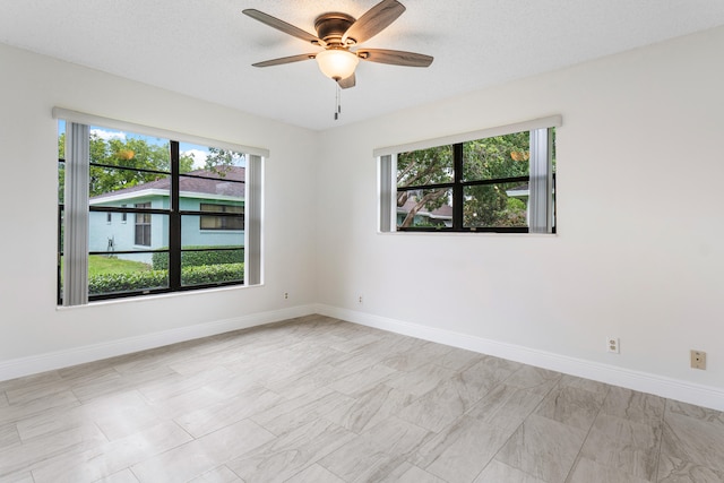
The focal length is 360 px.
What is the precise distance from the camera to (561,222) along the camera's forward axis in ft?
10.5

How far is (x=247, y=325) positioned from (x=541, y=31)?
164 inches

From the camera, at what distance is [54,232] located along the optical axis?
10.2ft

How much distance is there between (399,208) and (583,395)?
8.74ft

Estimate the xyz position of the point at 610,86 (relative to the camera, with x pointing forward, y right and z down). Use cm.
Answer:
(294, 202, -126)

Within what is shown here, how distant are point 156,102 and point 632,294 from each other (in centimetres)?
468

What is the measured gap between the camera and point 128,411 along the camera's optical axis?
96.0 inches

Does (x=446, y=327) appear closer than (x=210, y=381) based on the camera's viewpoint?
No

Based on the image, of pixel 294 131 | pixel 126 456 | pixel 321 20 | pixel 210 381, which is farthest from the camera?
pixel 294 131

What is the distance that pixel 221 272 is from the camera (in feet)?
14.5

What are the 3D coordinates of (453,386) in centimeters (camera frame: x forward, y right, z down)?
(291, 73, 116)

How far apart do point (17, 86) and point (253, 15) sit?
2362mm

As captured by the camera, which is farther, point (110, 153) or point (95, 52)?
point (110, 153)

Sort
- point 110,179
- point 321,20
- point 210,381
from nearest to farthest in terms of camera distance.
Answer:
point 321,20 < point 210,381 < point 110,179

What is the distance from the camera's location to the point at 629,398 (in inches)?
106

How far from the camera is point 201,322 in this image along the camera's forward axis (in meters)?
4.08

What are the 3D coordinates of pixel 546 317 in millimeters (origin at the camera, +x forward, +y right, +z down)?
(3270, 1672, 685)

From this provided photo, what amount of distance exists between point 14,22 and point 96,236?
176cm

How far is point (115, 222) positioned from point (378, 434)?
10.4ft

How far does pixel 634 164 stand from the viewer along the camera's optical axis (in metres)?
2.85

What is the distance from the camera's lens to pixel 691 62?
2.62 metres

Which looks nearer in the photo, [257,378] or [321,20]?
[321,20]

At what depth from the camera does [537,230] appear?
3.34 meters
